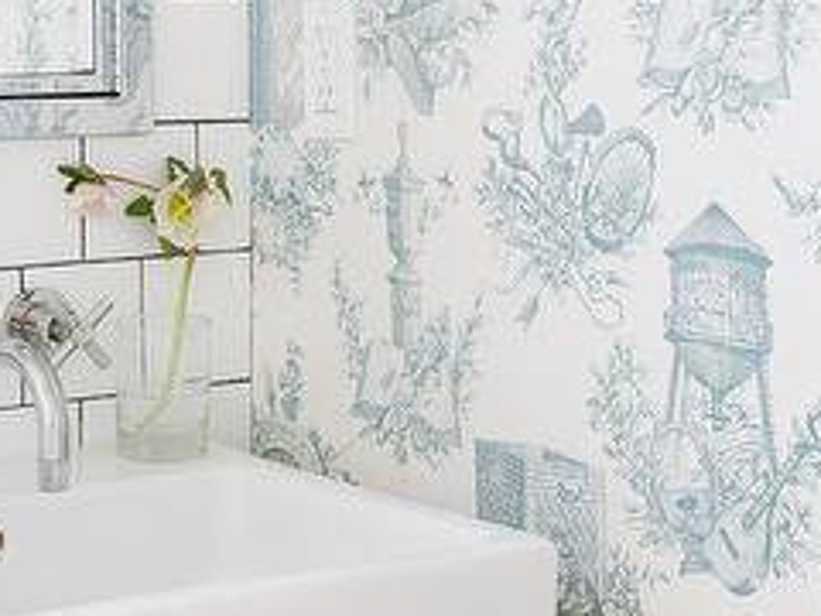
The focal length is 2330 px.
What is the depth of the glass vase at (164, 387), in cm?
226.4
